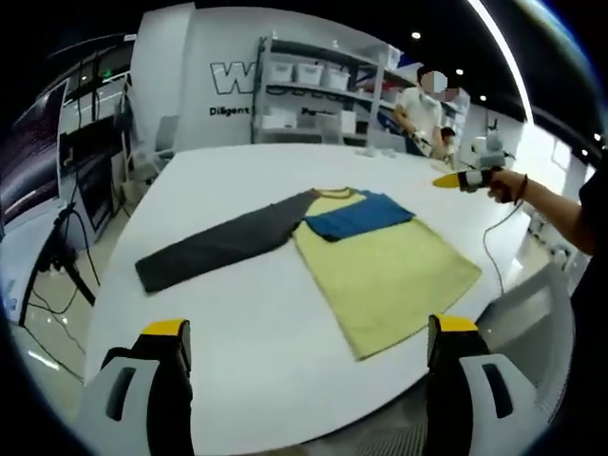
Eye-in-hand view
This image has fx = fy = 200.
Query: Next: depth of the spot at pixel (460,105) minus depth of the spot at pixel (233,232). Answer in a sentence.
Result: The spot at pixel (460,105) sits deeper in the scene than the spot at pixel (233,232), by 2.71 m.
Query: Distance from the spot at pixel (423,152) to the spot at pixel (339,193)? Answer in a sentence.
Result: The actual distance between the spot at pixel (339,193) and the spot at pixel (423,152) is close to 1.47 m.
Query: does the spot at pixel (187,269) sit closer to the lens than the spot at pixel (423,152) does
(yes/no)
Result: yes
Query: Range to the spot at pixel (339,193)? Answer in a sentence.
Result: In this image, the depth of the spot at pixel (339,193) is roughly 0.57 m.
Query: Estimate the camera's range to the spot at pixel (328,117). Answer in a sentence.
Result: Measured from the camera, the spot at pixel (328,117) is 1.55 m away.
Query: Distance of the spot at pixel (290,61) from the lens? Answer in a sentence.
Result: Looking through the camera, the spot at pixel (290,61) is about 2.04 m away.
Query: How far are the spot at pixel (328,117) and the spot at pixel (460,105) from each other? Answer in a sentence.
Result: The spot at pixel (328,117) and the spot at pixel (460,105) are 4.20 m apart.
